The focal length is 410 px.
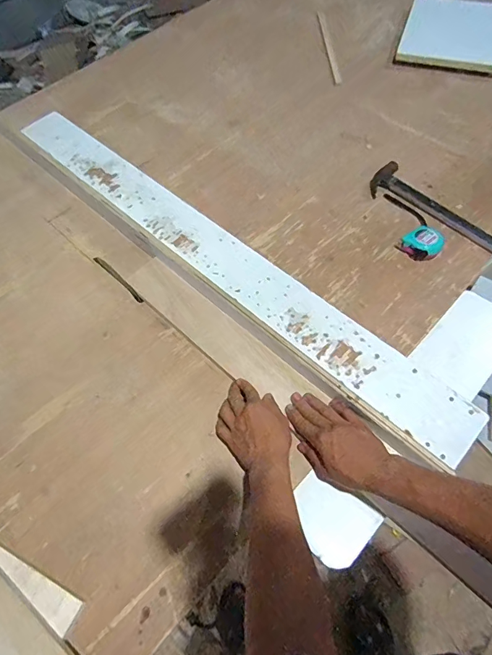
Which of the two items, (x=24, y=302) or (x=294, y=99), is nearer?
(x=24, y=302)

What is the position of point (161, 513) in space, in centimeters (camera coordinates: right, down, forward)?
(-12.6, 27.5, 61.4)

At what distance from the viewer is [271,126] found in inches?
41.86

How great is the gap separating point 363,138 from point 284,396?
693 millimetres

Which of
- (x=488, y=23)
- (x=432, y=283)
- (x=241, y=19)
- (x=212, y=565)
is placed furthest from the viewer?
(x=241, y=19)

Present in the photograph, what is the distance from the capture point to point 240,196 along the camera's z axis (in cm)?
93.0

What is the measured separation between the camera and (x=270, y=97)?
44.18 inches

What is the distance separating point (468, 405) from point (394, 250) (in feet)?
1.077

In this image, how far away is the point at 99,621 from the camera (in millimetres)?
544

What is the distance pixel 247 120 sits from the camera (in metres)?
1.074

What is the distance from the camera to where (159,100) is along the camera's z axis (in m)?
1.091

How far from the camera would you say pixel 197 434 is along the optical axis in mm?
670

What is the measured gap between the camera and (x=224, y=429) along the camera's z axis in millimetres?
638

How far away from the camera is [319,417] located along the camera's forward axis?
623mm

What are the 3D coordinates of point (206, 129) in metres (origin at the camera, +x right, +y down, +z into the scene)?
(-0.100, -0.506, 1.045)

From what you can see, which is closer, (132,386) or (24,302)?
(132,386)

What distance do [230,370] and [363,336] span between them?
0.236 metres

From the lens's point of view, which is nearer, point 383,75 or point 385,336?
point 385,336

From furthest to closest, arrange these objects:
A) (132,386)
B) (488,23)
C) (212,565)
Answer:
(488,23) → (132,386) → (212,565)

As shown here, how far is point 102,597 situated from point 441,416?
552mm

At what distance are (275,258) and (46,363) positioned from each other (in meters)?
0.475

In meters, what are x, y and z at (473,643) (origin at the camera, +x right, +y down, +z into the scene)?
(0.616, 0.856, 1.160)

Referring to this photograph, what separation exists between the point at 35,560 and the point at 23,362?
331 millimetres
